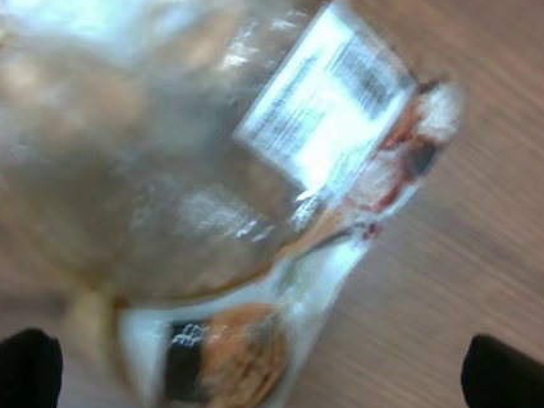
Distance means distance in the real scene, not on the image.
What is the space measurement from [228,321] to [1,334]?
0.077 meters

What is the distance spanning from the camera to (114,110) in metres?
0.104

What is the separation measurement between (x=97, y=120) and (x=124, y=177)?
0.050ft

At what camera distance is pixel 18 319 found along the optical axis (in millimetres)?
130

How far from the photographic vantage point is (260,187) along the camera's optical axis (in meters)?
0.113

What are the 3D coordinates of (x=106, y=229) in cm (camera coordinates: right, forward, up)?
(-4.1, 10.2, -0.6)

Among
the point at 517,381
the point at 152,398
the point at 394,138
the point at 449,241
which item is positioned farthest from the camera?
the point at 449,241

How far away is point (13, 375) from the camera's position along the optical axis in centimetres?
8.0

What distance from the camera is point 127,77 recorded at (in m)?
0.113

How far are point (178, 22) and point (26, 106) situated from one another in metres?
0.050

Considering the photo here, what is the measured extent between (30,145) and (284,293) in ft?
0.253

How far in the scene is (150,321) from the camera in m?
0.109

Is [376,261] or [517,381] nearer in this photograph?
[517,381]

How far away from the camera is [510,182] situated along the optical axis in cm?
16.9

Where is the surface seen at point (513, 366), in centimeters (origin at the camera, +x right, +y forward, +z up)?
(4.6, 8.0, -3.1)

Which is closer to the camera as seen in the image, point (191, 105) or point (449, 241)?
point (191, 105)

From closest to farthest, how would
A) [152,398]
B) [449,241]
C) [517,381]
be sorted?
[517,381] < [152,398] < [449,241]

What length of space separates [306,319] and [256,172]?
49 mm

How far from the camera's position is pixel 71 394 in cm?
13.2

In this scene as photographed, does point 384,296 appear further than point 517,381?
Yes

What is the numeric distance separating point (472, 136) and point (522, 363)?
0.110m

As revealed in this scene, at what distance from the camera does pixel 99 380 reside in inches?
5.26

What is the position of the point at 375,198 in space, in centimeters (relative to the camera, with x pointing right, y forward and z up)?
(3.3, 13.6, 0.2)
